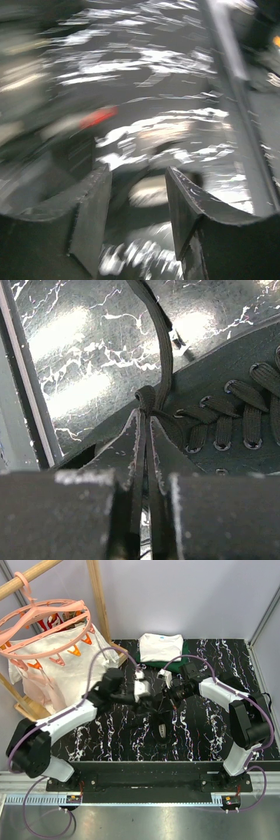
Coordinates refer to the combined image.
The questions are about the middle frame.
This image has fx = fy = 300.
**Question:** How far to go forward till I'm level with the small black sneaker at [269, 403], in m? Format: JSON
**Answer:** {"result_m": 0.010}

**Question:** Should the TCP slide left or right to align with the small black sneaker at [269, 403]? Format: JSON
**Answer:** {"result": "right"}

